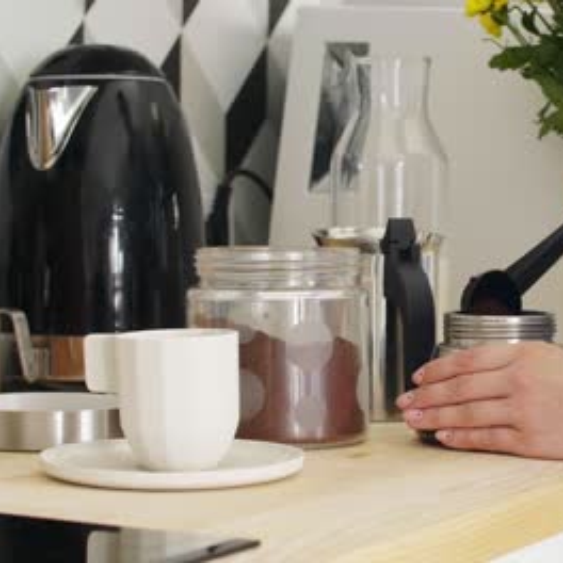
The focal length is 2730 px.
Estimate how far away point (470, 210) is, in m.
2.283
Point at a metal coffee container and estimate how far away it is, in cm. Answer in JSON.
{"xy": [489, 333], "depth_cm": 176.3}
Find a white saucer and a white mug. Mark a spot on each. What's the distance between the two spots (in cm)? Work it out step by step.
White saucer: pixel (131, 476), depth ≈ 150.6 cm
White mug: pixel (171, 393), depth ≈ 152.7 cm
Difference across the image ≈ 4.9 cm
Depth difference = 152.7 - 150.6 = 2.1 cm
Distance = √(difference across the image² + depth difference²) = √(4.9² + 2.1²) = 5.3 cm
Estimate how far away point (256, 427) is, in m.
1.680
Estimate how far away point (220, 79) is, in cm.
226.6
